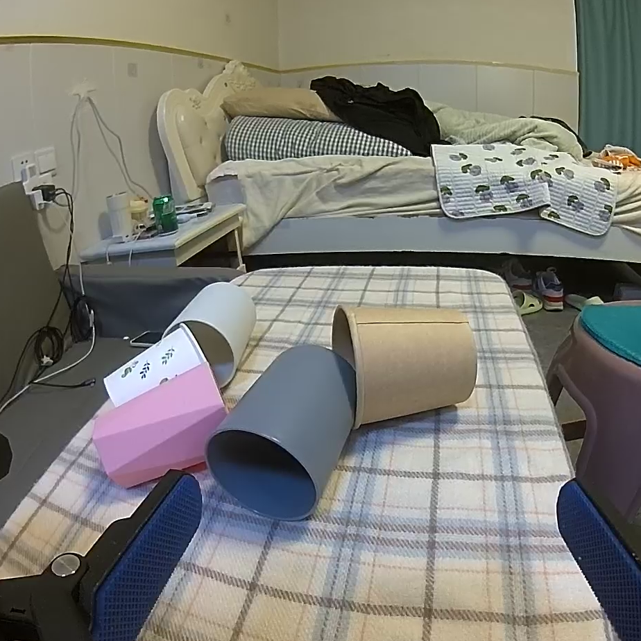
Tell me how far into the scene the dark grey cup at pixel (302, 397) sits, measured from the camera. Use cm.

Approx. 23.9 cm.

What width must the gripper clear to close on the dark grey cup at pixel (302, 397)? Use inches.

Approx. 2.5 in.

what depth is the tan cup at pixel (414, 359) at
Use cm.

Approx. 27.6 cm.

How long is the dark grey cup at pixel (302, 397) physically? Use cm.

Approx. 11.4 cm.

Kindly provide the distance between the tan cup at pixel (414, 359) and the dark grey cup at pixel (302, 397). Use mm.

Approx. 79 mm.

